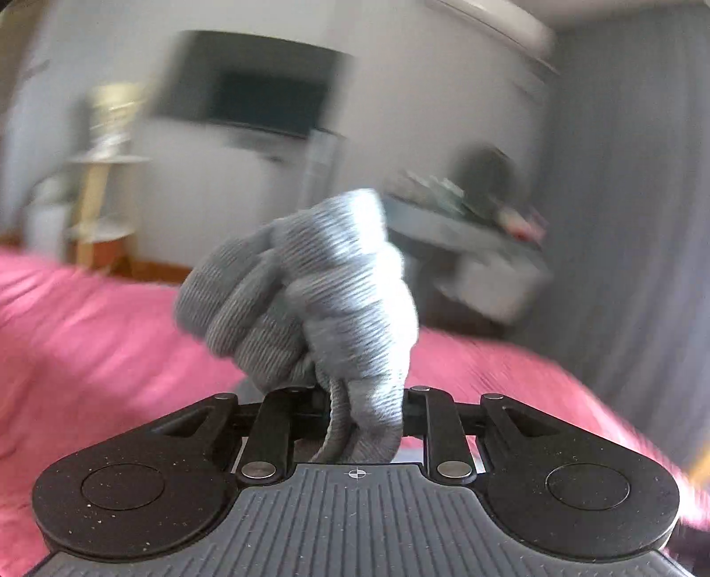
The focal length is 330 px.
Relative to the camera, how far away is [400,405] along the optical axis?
98mm

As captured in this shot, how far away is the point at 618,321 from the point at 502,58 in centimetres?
175.8

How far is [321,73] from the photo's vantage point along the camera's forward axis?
1.523 metres

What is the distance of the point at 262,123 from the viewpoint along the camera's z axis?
156.7 centimetres

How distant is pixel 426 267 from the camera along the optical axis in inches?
64.54

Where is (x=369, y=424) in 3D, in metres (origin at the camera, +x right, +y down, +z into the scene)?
(0.003, 0.038, 0.093)

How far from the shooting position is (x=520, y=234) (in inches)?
70.46

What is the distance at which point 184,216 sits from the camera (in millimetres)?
1712

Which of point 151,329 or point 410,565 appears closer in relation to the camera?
point 410,565

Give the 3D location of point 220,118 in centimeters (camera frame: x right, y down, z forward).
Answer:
(-76.2, -96.7, 151.7)

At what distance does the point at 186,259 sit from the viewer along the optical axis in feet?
5.932

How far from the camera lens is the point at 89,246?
4.409 feet

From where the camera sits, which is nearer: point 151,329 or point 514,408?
point 514,408

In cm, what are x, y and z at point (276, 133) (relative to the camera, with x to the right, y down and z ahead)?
(-46.2, -89.5, 163.8)

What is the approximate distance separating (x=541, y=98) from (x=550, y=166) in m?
0.581

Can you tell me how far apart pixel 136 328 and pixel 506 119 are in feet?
7.155

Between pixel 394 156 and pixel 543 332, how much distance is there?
124.6 centimetres

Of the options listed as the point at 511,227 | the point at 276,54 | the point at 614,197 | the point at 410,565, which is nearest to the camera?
the point at 410,565

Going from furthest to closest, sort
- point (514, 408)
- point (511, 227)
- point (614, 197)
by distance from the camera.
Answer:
point (511, 227), point (614, 197), point (514, 408)

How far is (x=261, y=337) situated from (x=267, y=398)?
20mm

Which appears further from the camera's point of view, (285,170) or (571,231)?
(285,170)

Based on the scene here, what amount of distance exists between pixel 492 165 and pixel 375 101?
0.810m

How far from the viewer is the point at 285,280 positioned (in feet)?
0.317
